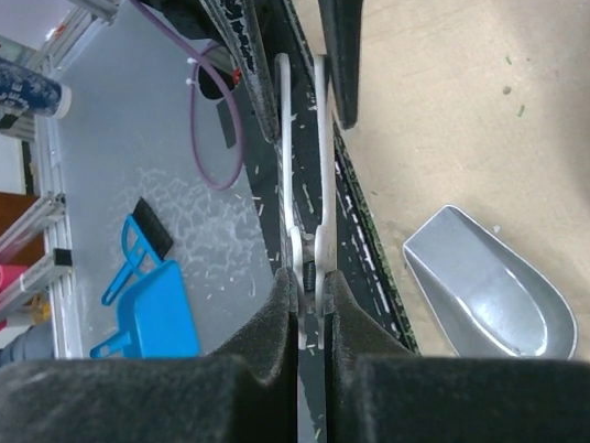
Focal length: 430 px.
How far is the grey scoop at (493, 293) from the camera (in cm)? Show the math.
Real size ≈ 7.7 cm
Endpoints: (449, 338), (525, 262)
Size in pixels = √((525 − 449)² + (338 − 262)²) = 107 px
Distance from the camera = focal length × real size ÷ size in pixels = 430 × 7.7 ÷ 107 = 30.9 cm
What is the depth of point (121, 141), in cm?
65.9
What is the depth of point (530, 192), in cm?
32.7
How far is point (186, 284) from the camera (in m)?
0.535
